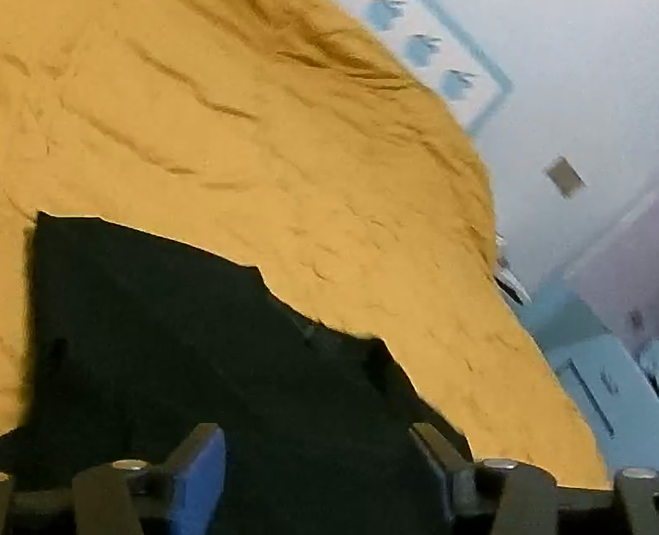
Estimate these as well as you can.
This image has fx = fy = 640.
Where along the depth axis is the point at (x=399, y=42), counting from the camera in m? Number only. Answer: 1.93
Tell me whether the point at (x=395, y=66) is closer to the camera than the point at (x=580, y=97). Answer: Yes.
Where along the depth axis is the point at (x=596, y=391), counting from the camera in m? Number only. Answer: 2.12
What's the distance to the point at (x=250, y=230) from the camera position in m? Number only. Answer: 0.68
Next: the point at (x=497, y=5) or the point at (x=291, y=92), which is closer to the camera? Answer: point at (x=291, y=92)
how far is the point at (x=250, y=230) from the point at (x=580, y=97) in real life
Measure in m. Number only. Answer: 1.83
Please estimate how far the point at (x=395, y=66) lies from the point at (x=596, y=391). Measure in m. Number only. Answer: 1.33
